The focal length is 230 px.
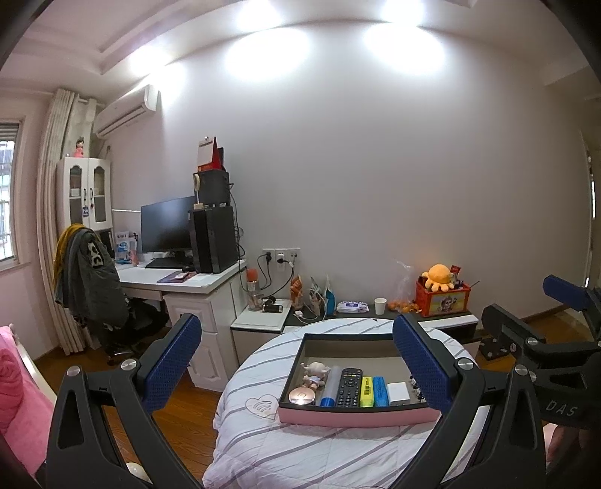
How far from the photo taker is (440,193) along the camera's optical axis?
50.07 inches

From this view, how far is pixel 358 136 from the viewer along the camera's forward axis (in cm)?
130.9

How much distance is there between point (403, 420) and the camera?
278 mm

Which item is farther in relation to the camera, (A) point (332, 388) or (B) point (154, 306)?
(B) point (154, 306)

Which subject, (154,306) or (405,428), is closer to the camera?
(405,428)

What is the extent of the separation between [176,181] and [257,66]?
3.514 feet

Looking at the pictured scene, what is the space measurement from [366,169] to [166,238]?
1.430m

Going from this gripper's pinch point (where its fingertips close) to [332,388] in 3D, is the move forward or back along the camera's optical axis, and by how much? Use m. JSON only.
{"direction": "forward", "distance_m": 0.258}

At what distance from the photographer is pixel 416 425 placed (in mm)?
266

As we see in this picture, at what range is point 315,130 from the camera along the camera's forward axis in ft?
4.419

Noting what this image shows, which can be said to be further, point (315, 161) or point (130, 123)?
point (130, 123)

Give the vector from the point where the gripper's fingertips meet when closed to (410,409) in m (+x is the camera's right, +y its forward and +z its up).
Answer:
(0.187, 0.143, -0.228)

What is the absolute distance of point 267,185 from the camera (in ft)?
4.783

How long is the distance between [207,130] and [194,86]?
481mm

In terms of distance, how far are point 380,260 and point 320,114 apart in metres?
1.017

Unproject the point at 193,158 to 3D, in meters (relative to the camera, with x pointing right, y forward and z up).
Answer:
(-0.758, 1.514, 0.663)

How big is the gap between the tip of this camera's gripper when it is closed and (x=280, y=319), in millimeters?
1221

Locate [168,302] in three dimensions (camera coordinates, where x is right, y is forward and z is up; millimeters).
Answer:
(-686, 1091, -295)

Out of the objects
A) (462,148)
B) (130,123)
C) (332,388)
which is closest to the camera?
(332,388)

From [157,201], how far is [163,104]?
0.871m

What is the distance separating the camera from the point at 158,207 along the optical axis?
4.774ft

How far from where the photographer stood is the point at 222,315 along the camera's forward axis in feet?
3.846

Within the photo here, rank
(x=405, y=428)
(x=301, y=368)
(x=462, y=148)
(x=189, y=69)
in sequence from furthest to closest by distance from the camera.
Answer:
(x=189, y=69) > (x=462, y=148) > (x=301, y=368) > (x=405, y=428)

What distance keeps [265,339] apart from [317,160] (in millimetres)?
1118

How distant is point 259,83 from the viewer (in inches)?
52.86

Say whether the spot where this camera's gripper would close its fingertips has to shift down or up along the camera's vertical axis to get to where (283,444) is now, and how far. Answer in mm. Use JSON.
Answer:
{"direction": "down", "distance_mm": 283}

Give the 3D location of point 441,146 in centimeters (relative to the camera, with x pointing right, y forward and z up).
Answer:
(97.9, 121.6, 67.4)
